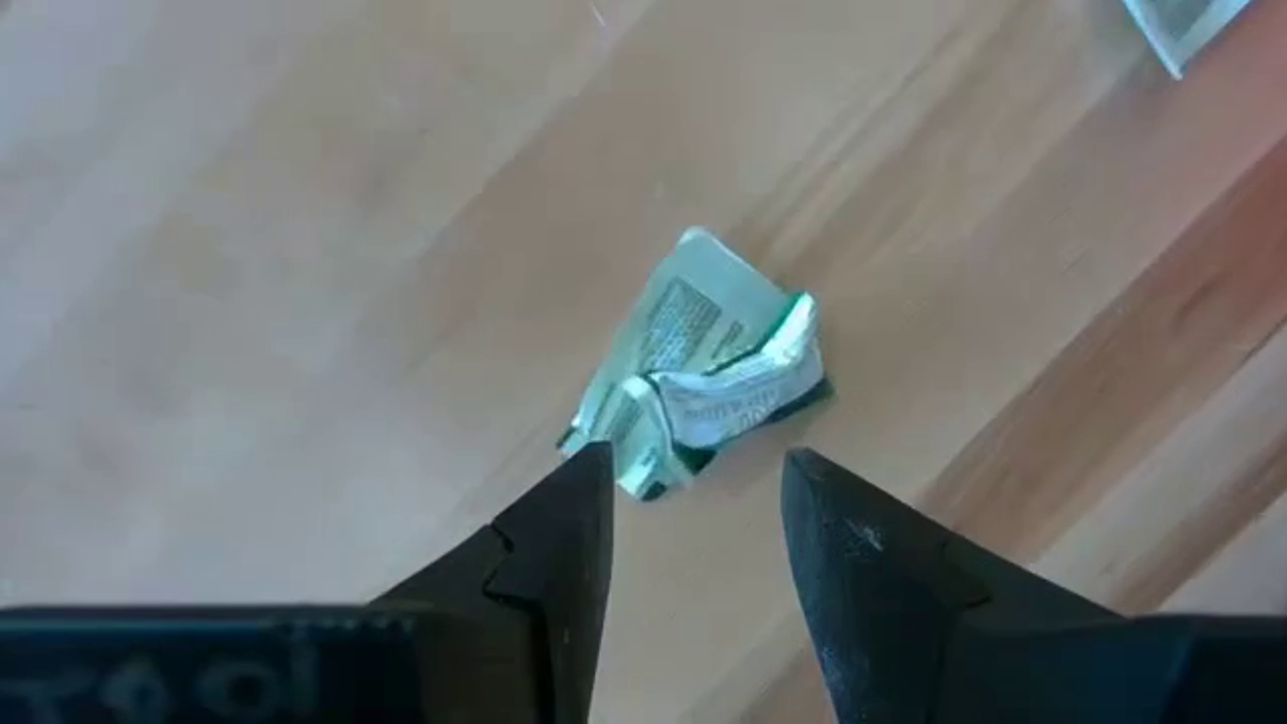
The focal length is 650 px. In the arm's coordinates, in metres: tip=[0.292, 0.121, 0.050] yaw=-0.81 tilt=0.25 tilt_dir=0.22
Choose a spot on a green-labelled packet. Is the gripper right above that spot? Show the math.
Green-labelled packet: pixel (708, 373)
Where the gripper would land: (666, 424)
Error right in the picture ≈ 0.011 m
Error up in the picture ≈ 0.012 m
Picture right, in the arm's axes = (cos(yaw), sin(yaw)) = (cos(-0.81), sin(-0.81)) = (0.689, -0.724)
Picture up, in the arm's axes = (-sin(yaw), cos(yaw)) = (0.724, 0.689)
Move = error right × picture right + error up × picture up = 0.011 × (0.689, -0.724) + 0.012 × (0.724, 0.689) = (0.016, 0.000) m
New position = tip + move = (0.292, 0.121) + (0.016, 0.000) = (0.308, 0.121) m
Distance to move = √(0.016² + 0.000²) = 0.016 m
Lined up (within 0.02 m)? 0.016 < 0.02, so yes
